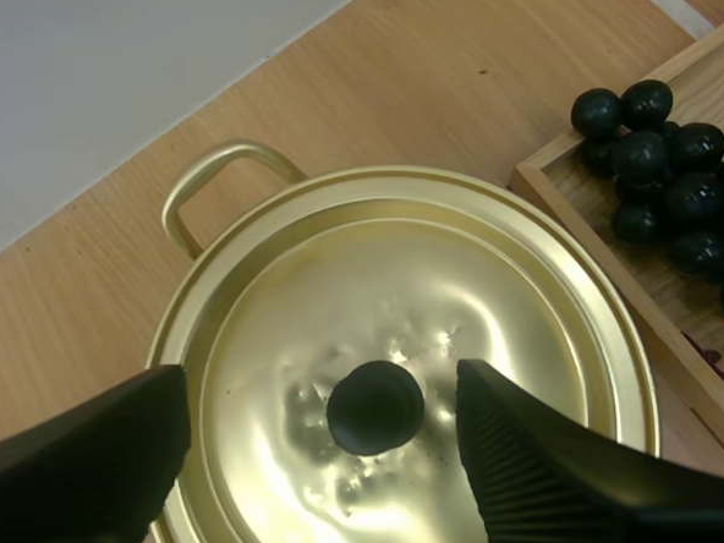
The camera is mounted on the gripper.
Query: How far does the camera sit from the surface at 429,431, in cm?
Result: 15.1
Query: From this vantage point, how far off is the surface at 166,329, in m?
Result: 0.175
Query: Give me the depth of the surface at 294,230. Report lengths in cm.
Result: 17.7
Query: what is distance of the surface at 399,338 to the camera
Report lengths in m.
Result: 0.160
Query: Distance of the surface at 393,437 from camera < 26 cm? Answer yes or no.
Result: yes
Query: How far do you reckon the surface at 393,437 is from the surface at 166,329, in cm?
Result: 9.4
